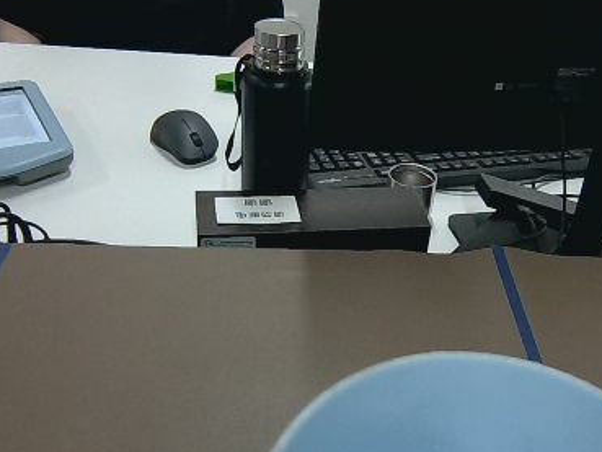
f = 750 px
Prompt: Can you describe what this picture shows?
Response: A white desk holds a computer mouse, a keyboard, a black bottle, a small metal cup and a dark box, with a brown surface and a rounded light blue object in front.

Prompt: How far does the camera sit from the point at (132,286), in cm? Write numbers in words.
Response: fifty-six centimetres

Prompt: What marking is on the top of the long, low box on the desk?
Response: A white label with dark printing

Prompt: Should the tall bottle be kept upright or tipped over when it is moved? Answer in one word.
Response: Upright

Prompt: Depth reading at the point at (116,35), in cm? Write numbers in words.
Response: one hundred forty-four centimetres

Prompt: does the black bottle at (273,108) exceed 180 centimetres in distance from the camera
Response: nope

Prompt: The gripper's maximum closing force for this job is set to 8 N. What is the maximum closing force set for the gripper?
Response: The maximum closing force is 8 N.

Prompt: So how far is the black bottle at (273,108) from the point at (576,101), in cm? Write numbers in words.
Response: twenty-nine centimetres

